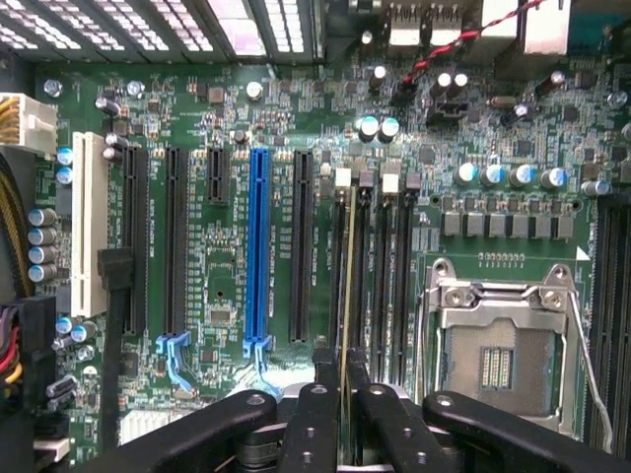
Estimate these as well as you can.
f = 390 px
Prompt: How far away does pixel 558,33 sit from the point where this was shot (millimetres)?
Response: Seen from the camera, pixel 558,33 lies at a depth of 154 millimetres.

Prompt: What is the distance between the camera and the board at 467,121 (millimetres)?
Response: The camera is separated from the board at 467,121 by 185 millimetres.

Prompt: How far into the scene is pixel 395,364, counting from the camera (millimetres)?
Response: Pixel 395,364 lies at roughly 188 millimetres from the camera.

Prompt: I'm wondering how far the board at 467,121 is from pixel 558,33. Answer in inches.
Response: In the real scene, pixel 558,33 and the board at 467,121 are separated by 1.9 inches, point to point.

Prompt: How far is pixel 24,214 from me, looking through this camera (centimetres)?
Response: From where the picture was taken, pixel 24,214 is about 18.7 centimetres away.

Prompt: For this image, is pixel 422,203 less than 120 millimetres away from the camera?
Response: no

